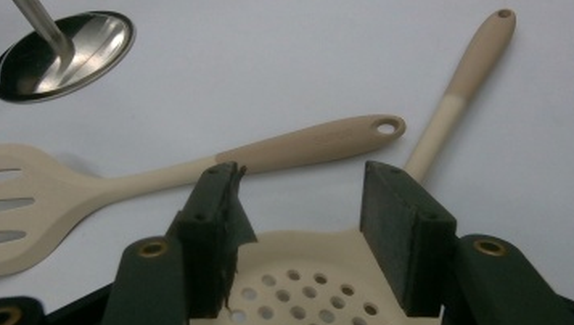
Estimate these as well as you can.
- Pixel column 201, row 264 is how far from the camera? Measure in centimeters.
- 7.4 centimeters.
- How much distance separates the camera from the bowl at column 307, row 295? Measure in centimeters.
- 14.9 centimeters.
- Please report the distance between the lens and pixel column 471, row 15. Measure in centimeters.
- 28.1 centimeters.
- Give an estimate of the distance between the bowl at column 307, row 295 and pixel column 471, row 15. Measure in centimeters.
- 25.5 centimeters.
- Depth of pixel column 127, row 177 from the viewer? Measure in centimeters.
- 21.6 centimeters.
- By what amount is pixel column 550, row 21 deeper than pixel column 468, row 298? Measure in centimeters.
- 19.9 centimeters.
